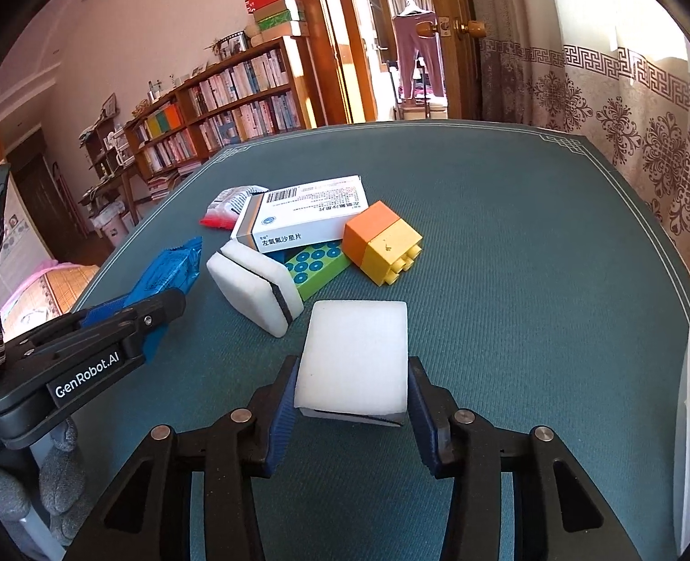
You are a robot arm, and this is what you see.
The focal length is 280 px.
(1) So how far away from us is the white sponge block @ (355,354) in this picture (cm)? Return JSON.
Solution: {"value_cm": 10.7}
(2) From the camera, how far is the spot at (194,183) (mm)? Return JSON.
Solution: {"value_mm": 454}
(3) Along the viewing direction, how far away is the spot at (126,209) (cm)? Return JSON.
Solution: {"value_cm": 222.2}
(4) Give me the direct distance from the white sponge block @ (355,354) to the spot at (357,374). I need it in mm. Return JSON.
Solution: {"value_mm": 8}
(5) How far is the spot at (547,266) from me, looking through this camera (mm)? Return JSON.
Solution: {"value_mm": 164}
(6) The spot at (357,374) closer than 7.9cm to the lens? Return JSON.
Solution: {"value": false}
